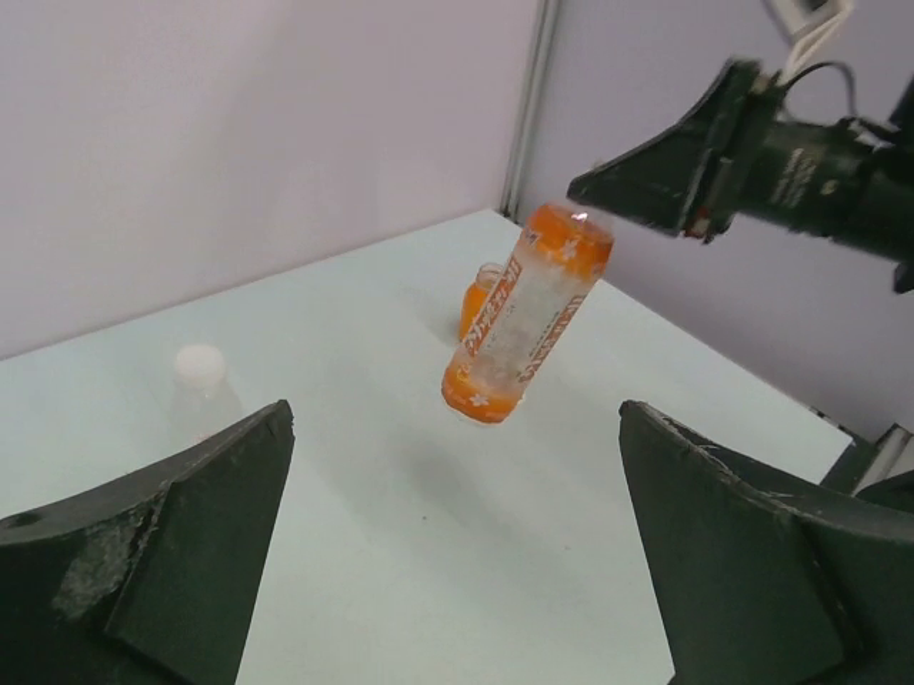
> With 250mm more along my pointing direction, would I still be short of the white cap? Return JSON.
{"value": false}
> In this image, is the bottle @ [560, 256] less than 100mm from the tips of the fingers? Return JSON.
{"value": false}
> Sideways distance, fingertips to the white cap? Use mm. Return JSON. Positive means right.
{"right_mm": -177}
